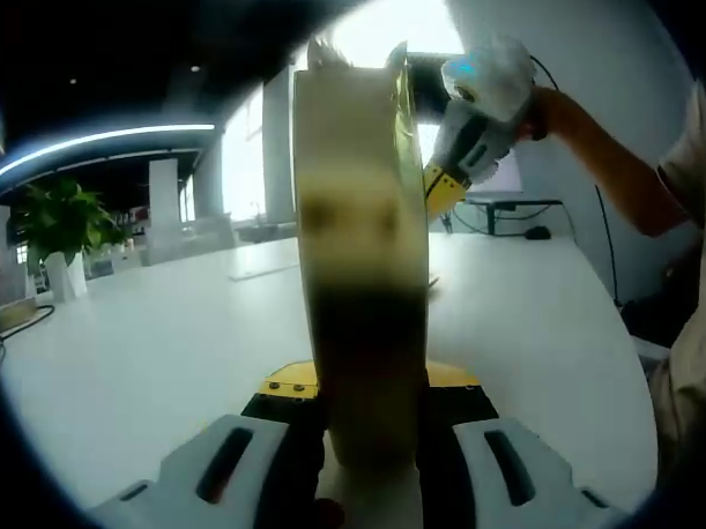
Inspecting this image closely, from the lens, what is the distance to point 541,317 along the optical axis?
0.630 ft

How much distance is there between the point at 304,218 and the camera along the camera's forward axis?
0.230 feet

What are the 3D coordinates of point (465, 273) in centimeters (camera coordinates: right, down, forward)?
(19.1, 1.5, 38.8)

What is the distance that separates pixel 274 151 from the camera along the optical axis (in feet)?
8.26

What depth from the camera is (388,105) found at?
0.06m

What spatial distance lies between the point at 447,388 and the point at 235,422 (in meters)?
0.07

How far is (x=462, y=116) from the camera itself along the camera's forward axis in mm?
193

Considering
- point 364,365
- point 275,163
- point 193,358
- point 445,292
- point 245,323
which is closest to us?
point 364,365

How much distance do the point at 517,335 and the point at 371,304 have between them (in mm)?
178

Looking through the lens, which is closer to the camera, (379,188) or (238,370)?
(379,188)

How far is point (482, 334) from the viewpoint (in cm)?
19.0

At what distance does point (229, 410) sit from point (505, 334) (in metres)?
0.22

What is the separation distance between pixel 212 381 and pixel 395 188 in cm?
18.4

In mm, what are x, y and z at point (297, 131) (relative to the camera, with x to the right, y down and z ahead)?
(-17, -41, 66)

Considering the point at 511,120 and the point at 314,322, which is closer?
the point at 314,322

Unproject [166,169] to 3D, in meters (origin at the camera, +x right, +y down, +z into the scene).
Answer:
(-3.569, -1.770, 3.396)

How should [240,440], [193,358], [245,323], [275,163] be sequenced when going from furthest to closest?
[275,163]
[245,323]
[193,358]
[240,440]

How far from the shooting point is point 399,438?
3.07 inches

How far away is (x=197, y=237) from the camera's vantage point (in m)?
0.95

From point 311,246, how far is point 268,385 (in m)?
0.06

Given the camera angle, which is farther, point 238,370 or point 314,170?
point 238,370

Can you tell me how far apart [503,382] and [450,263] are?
1.204ft

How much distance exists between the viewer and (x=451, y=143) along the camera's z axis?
206mm
